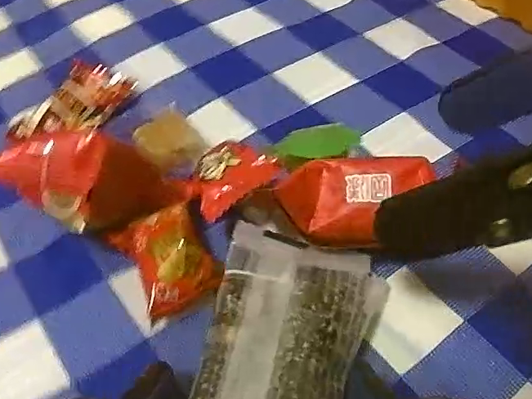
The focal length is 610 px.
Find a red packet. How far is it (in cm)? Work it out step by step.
Pixel: (330, 199)
Endpoints: (354, 158), (357, 247)
Size in pixels = sqrt((357 - 354)^2 + (247 - 158)^2) = 89 px
Actual size: about 2.7 cm
Depth = focal length * actual size / size in pixels = 610 * 2.7 / 89 = 18.5 cm
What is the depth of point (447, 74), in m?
0.264
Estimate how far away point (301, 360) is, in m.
0.151
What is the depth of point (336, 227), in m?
0.179
